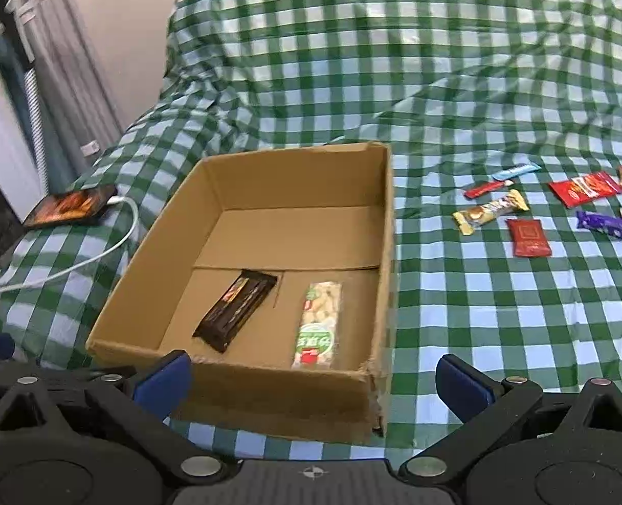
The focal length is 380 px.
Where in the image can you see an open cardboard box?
(385, 251)

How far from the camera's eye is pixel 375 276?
1.510ft

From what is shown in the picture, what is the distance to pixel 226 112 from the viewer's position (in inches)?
29.33

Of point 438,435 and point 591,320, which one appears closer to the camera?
point 438,435

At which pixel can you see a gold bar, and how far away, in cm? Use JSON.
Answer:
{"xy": [490, 212], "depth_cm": 51.6}

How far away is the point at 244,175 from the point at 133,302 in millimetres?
262

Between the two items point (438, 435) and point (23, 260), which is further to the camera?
point (23, 260)

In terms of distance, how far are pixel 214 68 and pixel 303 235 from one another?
0.479 meters

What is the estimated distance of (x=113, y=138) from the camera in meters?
1.039

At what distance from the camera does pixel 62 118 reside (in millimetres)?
791

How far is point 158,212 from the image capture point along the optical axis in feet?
1.755

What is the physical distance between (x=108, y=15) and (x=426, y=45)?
890 mm

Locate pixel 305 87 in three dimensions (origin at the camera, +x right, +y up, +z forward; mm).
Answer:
(-12, 340, 736)

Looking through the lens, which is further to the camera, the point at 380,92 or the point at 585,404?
the point at 380,92

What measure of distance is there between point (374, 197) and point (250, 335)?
26.8cm

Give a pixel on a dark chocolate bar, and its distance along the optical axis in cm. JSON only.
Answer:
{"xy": [237, 310], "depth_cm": 43.7}

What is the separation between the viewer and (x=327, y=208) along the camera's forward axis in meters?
0.577

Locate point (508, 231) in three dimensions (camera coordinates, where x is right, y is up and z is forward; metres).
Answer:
(0.286, 0.033, 0.503)

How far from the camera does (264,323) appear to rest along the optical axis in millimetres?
439

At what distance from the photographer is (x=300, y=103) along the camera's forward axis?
752mm

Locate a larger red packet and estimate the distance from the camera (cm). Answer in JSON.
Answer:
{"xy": [584, 188], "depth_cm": 51.6}

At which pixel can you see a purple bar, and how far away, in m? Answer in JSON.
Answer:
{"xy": [607, 225], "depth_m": 0.444}
